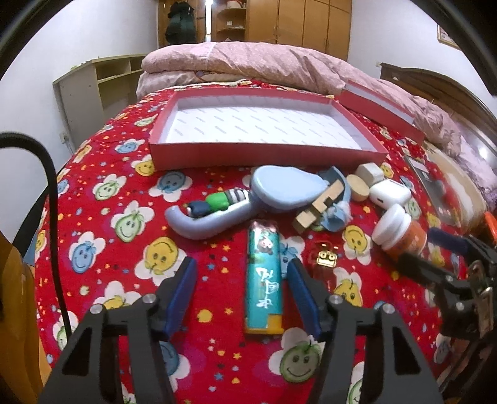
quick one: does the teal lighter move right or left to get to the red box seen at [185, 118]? left
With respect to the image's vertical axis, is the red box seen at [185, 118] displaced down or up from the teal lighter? up
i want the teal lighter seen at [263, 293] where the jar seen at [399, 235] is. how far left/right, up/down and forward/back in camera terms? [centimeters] right by 11.4 centimeters, up by 3.1 centimeters, forward by 0.5 centimeters
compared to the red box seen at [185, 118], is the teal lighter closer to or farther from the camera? closer
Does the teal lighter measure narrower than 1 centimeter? no
